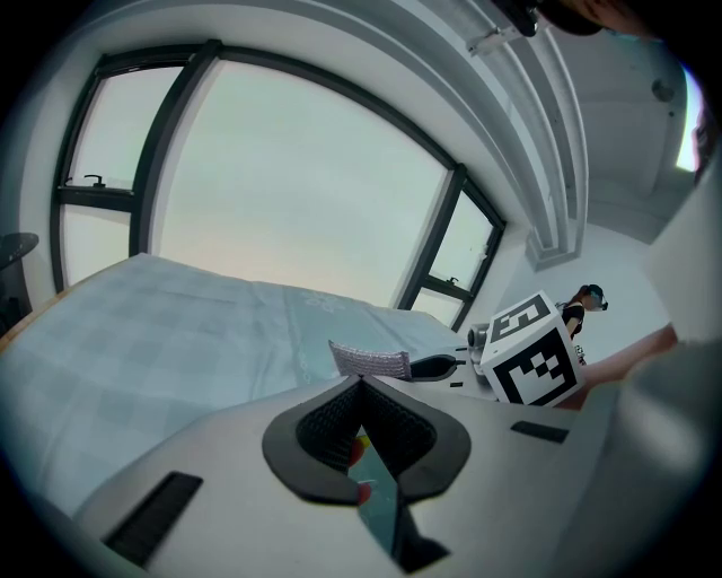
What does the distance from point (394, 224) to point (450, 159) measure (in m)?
0.635

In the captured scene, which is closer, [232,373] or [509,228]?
[232,373]

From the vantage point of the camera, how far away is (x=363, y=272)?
1.069 meters

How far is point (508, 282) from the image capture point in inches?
51.24

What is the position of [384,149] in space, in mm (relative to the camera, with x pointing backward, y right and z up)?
(-814, 135, 806)

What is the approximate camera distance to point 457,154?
2.796 feet

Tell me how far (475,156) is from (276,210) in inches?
47.71

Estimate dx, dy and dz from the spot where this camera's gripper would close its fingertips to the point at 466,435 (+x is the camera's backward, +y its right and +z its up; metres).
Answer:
(0.067, 0.029, 0.002)

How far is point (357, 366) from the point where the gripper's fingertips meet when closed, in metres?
0.094

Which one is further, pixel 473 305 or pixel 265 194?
pixel 473 305

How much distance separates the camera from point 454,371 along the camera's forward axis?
5.80 inches

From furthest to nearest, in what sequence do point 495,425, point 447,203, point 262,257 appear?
point 447,203 > point 262,257 > point 495,425

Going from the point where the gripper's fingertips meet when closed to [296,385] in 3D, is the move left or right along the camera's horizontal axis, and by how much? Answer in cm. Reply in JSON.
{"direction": "left", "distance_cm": 11.0}

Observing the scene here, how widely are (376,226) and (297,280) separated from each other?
22.01 inches

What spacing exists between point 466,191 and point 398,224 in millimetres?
649

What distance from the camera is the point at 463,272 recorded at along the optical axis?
144.3 cm

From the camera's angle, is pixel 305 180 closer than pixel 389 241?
Yes

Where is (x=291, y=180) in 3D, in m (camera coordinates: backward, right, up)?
(-0.719, -0.337, 0.538)

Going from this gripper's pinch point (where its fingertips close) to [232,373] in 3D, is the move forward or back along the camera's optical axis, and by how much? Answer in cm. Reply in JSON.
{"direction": "forward", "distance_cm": 10.0}

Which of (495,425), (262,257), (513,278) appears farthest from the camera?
(513,278)

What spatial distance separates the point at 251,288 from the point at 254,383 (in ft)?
1.154

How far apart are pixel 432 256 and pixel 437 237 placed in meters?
0.136

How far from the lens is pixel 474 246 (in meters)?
1.375

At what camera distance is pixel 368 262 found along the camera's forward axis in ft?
3.450

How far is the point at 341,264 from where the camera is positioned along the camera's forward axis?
99.2cm

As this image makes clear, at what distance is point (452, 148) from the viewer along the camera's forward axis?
0.819m

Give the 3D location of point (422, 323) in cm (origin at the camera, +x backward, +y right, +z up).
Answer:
(-74.6, 28.2, -15.4)
